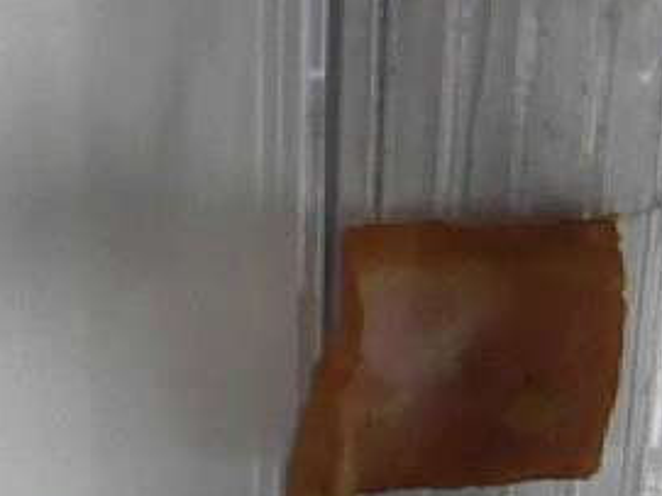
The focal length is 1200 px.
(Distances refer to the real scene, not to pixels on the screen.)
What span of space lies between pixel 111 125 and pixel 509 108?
5.9 cm

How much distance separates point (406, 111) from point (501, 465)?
0.189 ft

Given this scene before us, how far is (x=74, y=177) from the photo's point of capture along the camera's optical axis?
174 millimetres

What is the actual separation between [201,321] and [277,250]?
0.63 inches

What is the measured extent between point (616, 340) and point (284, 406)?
2.05 inches

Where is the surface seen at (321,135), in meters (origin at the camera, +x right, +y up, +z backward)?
(-0.001, 0.017, -0.179)

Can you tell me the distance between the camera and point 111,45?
0.17 meters

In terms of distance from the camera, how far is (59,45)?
0.556 ft

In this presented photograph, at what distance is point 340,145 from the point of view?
0.589 ft

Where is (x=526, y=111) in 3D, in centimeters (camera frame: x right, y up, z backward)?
(2.9, 2.0, -18.3)

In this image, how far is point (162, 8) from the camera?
0.17 meters

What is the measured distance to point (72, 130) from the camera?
17.3 cm

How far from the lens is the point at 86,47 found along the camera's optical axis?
0.558 ft

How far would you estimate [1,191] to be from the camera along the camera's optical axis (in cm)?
17.3

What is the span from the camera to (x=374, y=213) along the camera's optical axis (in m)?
0.18

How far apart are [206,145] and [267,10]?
2.1 cm

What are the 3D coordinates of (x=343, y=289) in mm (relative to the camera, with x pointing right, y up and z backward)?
(2, -6, -183)
